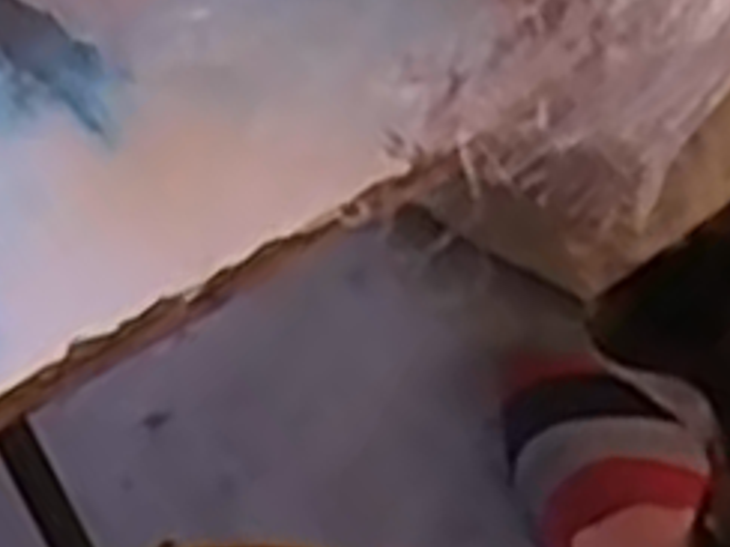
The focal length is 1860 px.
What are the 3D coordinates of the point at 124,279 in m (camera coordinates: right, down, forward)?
(-0.053, 0.001, 0.410)

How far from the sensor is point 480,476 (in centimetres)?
91.7

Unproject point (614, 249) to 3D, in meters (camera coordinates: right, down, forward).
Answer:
(0.115, -0.011, 0.872)

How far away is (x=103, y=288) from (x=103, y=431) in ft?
1.64

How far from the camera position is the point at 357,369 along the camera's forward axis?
0.93 m

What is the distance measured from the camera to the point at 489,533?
2.994ft

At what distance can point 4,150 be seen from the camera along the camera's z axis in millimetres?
426

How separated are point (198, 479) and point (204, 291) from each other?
0.48 m

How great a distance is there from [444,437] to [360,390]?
4.8cm

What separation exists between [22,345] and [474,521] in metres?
0.54

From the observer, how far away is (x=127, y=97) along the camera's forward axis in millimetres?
432

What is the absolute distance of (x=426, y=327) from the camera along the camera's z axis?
0.93 metres

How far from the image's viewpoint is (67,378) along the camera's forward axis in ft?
1.32

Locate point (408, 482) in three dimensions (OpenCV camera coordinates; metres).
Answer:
(0.021, 0.103, 0.922)

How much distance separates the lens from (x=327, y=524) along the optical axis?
0.92 metres

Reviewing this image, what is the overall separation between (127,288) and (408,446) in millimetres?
527

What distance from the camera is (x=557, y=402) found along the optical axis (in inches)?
34.79

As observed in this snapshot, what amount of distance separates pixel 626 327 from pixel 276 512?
0.905 feet
